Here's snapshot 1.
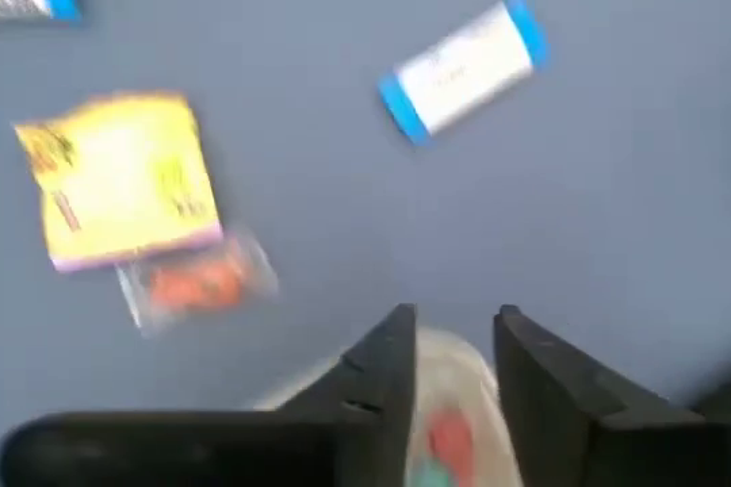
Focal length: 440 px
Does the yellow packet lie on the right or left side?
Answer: Left.
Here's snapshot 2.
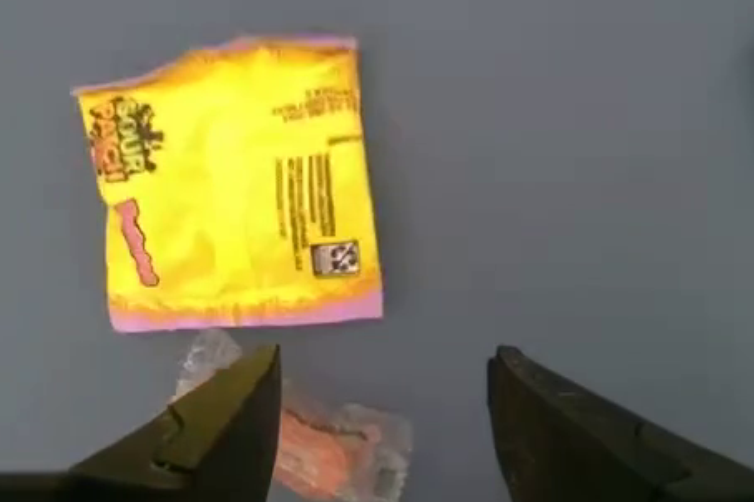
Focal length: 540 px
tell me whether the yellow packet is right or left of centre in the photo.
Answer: Left.
